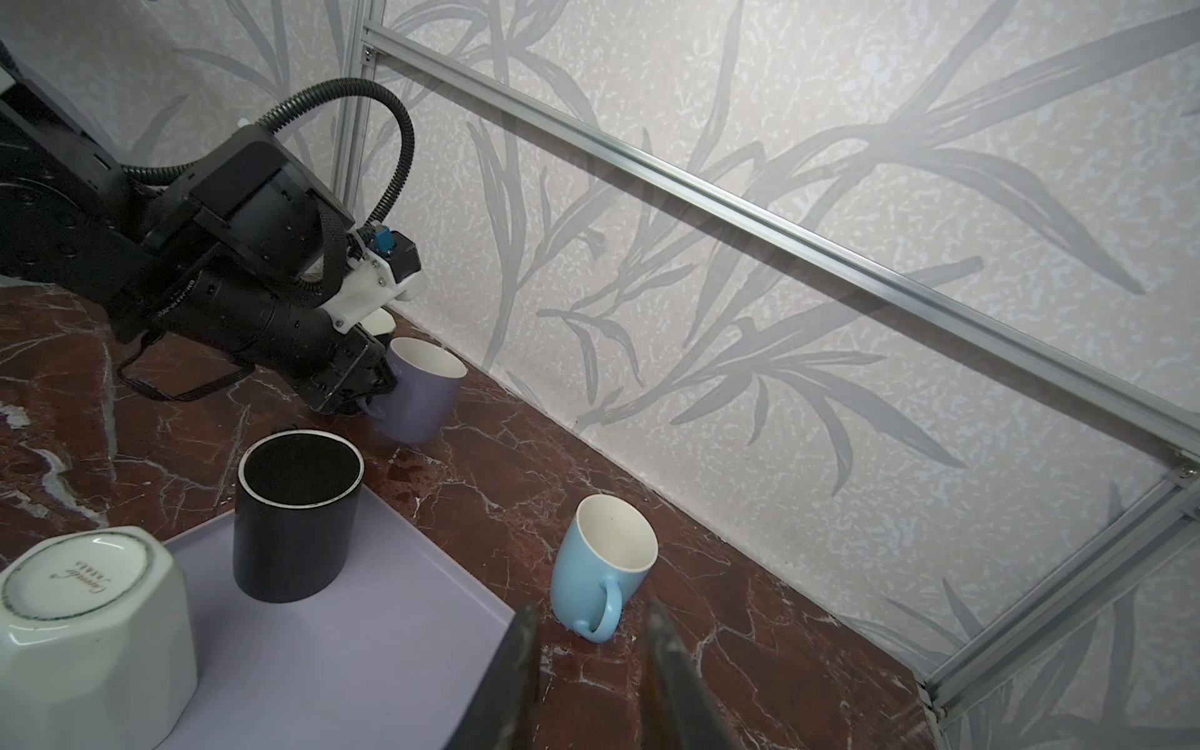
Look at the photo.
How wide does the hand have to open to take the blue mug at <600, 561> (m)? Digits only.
0.075
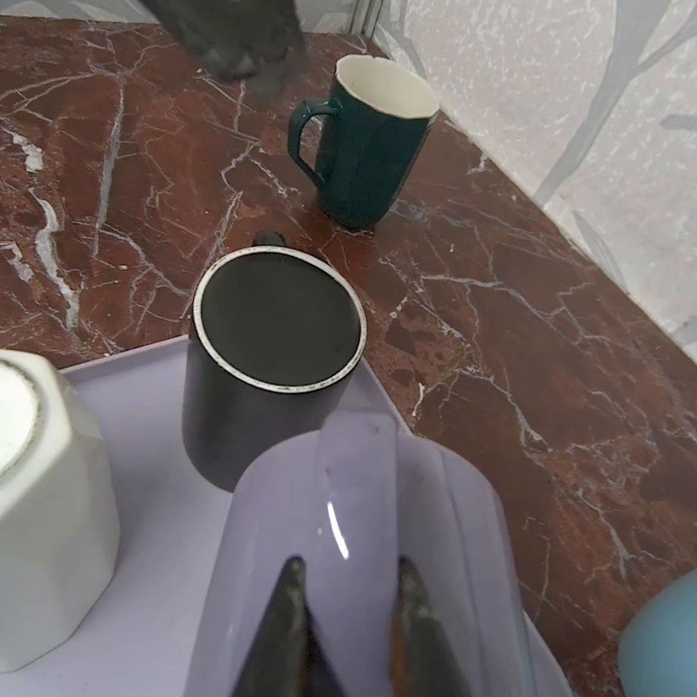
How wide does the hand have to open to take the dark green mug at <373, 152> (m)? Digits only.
0.096
